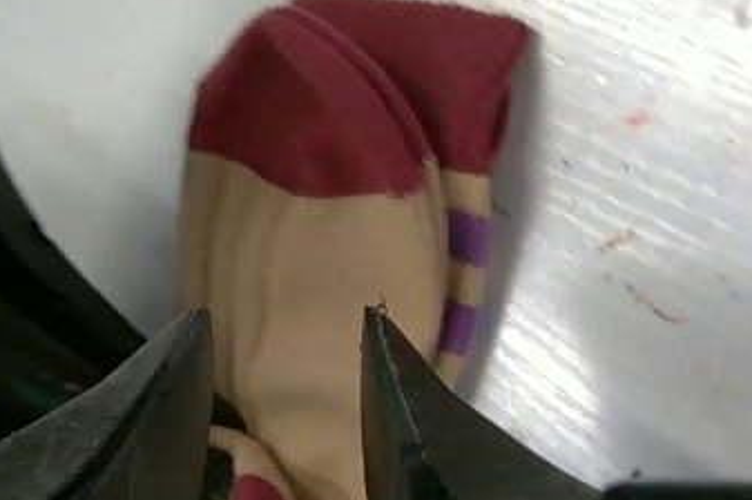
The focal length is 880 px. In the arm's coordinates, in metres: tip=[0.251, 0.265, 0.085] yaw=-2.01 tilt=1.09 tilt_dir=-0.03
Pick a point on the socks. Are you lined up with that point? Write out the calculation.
Socks: pixel (331, 257)
Where the gripper would land if lowered vertically: (477, 326)
Offset right in the picture ≈ -0.036 m
Offset up in the picture ≈ 0.016 m
Picture right, in the arm's axes = (cos(yaw), sin(yaw)) = (cos(-2.01), sin(-2.01)) = (-0.425, -0.905)
Picture up, in the arm's axes = (-sin(yaw), cos(yaw)) = (0.905, -0.425)
Move = offset right × picture right + offset up × picture up = -0.036 × (-0.425, -0.905) + 0.016 × (0.905, -0.425) = (0.030, 0.026) m
Goal = tip + move = (0.251, 0.265) + (0.030, 0.026) = (0.281, 0.291) m
Distance to move = √(0.030² + 0.026²) = 0.040 m
Lined up (within 0.02 m)? 0.040 ≥ 0.02, so no
